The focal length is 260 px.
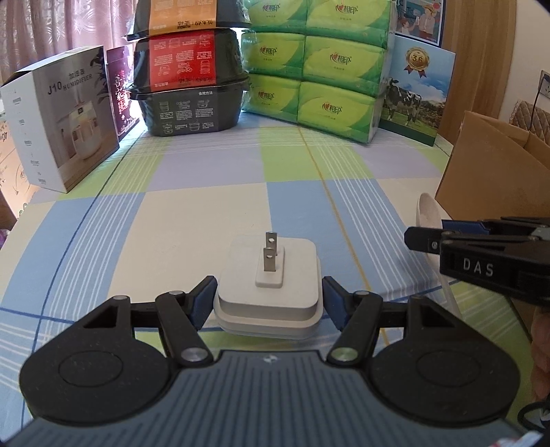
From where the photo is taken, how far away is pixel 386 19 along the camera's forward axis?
0.839 feet

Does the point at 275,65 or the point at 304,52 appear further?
the point at 275,65

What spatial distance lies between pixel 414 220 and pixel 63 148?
0.452 meters

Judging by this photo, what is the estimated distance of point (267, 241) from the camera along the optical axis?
0.134 m

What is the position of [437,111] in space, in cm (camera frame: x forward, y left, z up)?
(38.3, -32.1, 20.7)

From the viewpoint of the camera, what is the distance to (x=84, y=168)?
0.974 feet

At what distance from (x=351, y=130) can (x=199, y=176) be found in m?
0.254

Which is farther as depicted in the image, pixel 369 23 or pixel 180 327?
pixel 369 23

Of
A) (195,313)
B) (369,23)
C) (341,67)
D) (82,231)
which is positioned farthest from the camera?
(341,67)

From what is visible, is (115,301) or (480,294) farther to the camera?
(480,294)

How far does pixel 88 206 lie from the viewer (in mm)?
257

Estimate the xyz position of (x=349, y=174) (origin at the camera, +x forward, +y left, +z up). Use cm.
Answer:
(32.7, -10.6, 5.9)

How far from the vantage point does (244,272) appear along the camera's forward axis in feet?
0.452

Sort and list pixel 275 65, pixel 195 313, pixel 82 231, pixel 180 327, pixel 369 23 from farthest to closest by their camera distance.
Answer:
pixel 275 65 → pixel 369 23 → pixel 82 231 → pixel 195 313 → pixel 180 327

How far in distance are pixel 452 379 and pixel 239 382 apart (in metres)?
0.052

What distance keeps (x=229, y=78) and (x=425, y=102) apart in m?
0.361

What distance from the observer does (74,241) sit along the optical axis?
215 mm

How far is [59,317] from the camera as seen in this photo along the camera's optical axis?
0.151 m

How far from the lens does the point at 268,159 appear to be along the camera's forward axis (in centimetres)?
34.6

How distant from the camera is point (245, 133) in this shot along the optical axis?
411 mm

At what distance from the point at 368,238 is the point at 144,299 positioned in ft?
0.691

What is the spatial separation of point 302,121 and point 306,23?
0.178 metres

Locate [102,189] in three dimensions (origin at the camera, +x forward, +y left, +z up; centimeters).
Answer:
(28.4, 22.1, 3.9)
